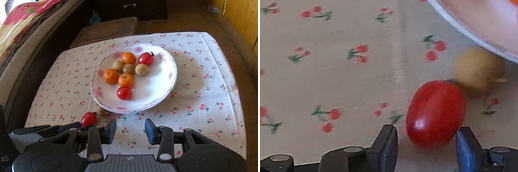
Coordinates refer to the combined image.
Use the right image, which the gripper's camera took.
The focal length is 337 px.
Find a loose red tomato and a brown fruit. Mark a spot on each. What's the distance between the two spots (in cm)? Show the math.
Loose red tomato: pixel (436, 113), depth ≈ 15.2 cm
Brown fruit: pixel (479, 70), depth ≈ 18.2 cm
Offset across the image ≈ 3.1 cm
Depth offset = 18.2 − 15.2 = 3.0 cm
Distance = √(offset across the image² + depth offset²) = √(3.1² + 3.0²) = 4.3 cm
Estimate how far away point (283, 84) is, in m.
0.18
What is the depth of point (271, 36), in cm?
19.6
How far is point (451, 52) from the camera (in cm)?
21.0
